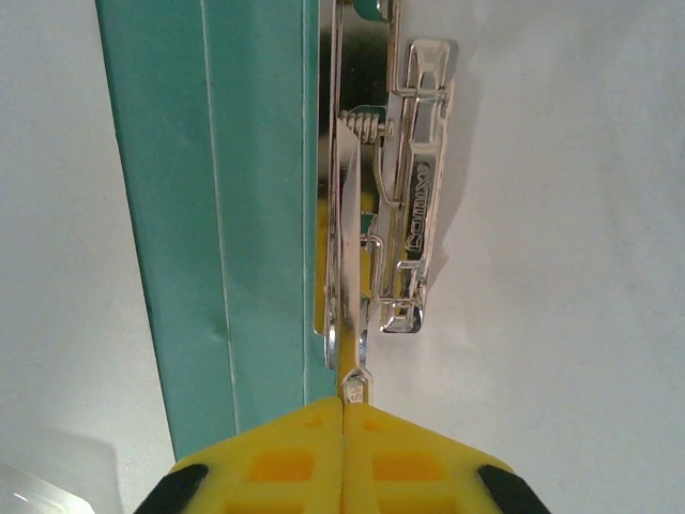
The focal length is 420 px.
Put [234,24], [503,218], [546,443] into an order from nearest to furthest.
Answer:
[234,24], [503,218], [546,443]

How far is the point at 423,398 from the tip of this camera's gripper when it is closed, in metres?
0.037

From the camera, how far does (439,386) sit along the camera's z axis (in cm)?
12.0

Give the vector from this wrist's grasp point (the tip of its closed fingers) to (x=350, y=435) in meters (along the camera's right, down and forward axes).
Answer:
(0.001, -0.005, -0.019)

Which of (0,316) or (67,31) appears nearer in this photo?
(67,31)

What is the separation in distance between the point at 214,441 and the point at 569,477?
0.375ft

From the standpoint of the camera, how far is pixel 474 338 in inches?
4.53

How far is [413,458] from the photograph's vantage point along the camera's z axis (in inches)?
2.76

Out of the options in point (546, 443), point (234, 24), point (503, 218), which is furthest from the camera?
point (546, 443)

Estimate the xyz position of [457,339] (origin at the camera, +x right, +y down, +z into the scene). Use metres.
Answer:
(0.031, 0.022, 0.115)

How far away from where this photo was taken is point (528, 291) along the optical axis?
11.0 centimetres

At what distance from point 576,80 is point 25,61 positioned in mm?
115

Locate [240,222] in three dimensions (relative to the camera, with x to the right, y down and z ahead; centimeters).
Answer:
(-2.4, -0.9, 9.8)

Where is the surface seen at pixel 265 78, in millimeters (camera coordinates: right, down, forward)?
(-16, -37, 85)

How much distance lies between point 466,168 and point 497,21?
3.0 cm

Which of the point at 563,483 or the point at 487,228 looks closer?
the point at 487,228

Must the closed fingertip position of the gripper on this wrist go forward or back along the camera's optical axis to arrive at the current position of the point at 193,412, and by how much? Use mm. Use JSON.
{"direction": "forward", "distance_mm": 26}

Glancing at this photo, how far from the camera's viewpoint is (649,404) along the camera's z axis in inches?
4.99

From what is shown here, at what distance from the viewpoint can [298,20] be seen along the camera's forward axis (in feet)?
0.269

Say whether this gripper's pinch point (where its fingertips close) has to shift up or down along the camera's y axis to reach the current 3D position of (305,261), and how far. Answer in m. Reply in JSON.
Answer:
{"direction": "up", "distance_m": 0.036}

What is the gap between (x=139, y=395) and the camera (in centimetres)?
11.7

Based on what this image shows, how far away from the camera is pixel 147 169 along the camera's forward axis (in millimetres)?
94

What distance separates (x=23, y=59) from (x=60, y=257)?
1.70 inches

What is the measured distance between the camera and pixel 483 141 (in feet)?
0.311

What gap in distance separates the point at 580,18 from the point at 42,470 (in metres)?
0.183
